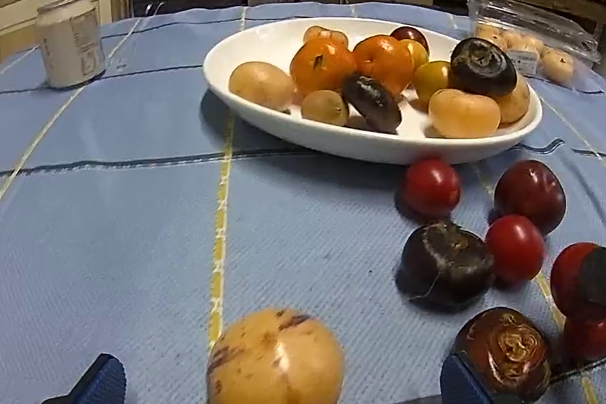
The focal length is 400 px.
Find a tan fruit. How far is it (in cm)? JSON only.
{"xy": [276, 365], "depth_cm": 10.8}
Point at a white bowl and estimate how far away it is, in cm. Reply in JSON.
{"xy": [273, 42], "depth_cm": 33.0}
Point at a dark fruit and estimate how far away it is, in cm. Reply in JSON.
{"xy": [530, 191], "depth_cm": 17.0}
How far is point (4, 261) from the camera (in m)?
0.177
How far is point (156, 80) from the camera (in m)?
0.330
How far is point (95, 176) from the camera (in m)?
0.227
